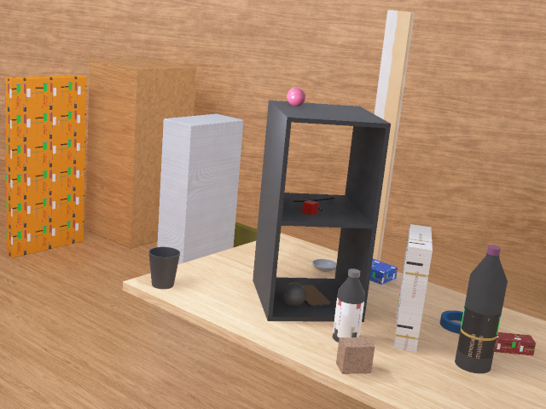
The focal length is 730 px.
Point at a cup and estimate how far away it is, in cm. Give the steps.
Position in the image: (163, 267)
Opposite edges: (164, 247), (164, 288)
Span in pixels = 288 - 247 = 41 px
Physical span ≈ 12.5 cm
Depth = focal length × physical span / span in pixels = 730 × 12.5 / 41 = 222.6 cm
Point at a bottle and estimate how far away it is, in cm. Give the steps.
Position in the image: (349, 308)
Opposite edges: (336, 304), (362, 307)
Span in pixels = √((362 - 336)² + (307 - 304)²) = 26 px
Physical span ≈ 6.6 cm
Depth = focal length × physical span / span in pixels = 730 × 6.6 / 26 = 185.3 cm
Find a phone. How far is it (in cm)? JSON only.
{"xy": [315, 297], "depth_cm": 208.3}
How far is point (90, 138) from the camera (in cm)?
445.1
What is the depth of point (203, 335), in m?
3.37
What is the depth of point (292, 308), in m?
2.01
